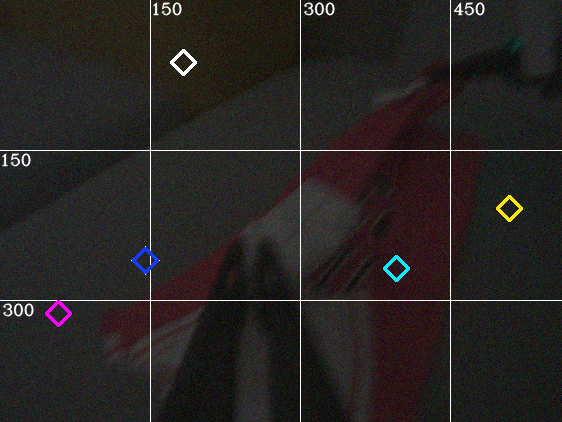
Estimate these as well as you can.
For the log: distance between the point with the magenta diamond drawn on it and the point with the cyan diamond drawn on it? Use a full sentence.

The vector from the point with the magenta diamond drawn on it to the point with the cyan diamond drawn on it has a length of 268 mm.

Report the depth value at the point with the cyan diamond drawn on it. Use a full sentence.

The picture puts the point with the cyan diamond drawn on it at a depth of 234 mm.

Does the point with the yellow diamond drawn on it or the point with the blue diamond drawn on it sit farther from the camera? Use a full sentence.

Given the point with the yellow diamond drawn on it and the point with the blue diamond drawn on it, the farther one from the lens is the point with the yellow diamond drawn on it.

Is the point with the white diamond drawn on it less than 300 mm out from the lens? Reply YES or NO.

NO.

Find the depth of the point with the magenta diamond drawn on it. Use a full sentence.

In camera coordinates, the point with the magenta diamond drawn on it has a depth of 199 mm.

